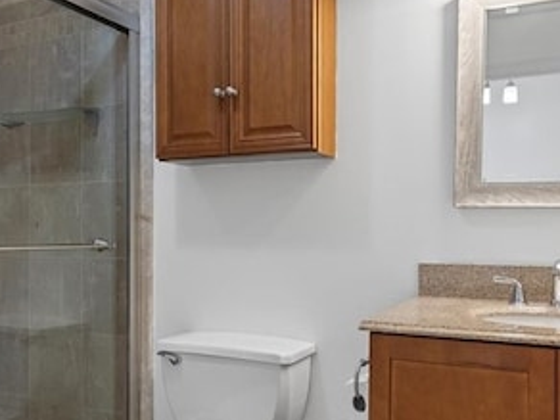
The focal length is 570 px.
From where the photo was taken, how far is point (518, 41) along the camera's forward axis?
1657 mm

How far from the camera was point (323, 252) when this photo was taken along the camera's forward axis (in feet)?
6.25

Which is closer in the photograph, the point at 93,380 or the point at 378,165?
the point at 378,165

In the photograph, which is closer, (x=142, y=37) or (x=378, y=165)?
(x=378, y=165)

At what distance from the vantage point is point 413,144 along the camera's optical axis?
5.85ft

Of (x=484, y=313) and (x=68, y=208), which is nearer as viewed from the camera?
(x=484, y=313)

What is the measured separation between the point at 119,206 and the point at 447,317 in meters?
1.45

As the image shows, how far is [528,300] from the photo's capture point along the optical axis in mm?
1574

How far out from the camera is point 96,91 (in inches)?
90.4

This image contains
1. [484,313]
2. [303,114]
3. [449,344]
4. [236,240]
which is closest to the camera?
[449,344]

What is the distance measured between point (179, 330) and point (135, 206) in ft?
1.72

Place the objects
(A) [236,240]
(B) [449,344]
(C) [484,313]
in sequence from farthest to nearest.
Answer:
(A) [236,240]
(C) [484,313]
(B) [449,344]

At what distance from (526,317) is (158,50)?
1.47 meters

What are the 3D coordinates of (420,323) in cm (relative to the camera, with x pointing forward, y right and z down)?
(122, 31, 25)

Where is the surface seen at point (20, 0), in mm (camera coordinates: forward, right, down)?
(2122, -932, -753)

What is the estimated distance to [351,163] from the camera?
1.87 m

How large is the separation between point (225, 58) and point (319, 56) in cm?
32

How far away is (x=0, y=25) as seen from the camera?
2.16 metres

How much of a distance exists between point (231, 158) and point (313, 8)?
55 cm

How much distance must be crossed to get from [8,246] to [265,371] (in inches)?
44.2

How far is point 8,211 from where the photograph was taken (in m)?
2.18

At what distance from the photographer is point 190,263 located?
2154mm

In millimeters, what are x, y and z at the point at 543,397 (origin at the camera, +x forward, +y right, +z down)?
(1073, 520, 369)
